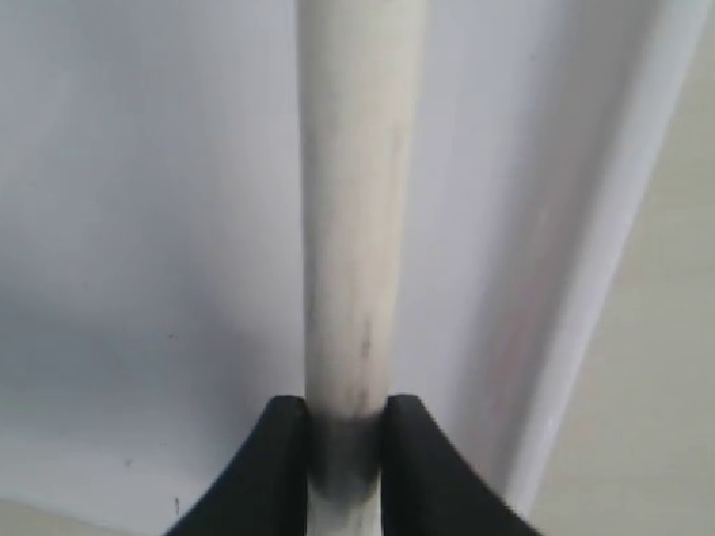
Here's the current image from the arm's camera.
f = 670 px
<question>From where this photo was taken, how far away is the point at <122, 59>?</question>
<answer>0.12 meters</answer>
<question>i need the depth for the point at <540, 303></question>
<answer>0.13 meters</answer>
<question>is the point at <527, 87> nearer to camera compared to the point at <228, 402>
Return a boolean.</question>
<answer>True</answer>
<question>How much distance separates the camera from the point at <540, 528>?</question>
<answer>0.16 meters</answer>
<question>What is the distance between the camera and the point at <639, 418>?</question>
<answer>0.14 meters</answer>
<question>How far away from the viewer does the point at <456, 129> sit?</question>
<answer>0.12 meters</answer>
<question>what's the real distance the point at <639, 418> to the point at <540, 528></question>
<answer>0.04 meters</answer>
